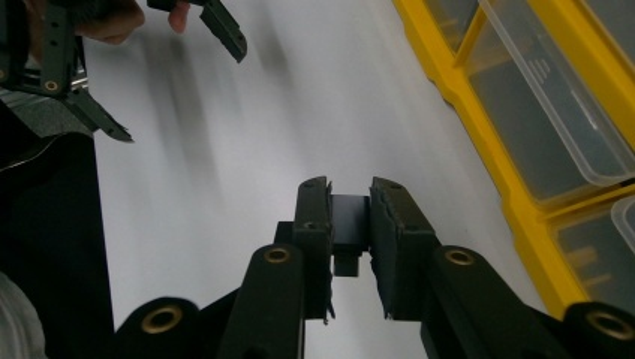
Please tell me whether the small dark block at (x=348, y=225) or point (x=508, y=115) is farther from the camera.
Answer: Point (x=508, y=115).
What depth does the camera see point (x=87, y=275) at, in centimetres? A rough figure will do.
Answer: 30 centimetres.
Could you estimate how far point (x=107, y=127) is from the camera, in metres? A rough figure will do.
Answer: 0.20 metres.
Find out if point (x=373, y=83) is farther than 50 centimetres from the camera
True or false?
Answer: False.
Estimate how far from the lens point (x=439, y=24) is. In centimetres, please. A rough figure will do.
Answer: 25 centimetres.
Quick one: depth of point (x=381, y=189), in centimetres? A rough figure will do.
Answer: 9 centimetres.
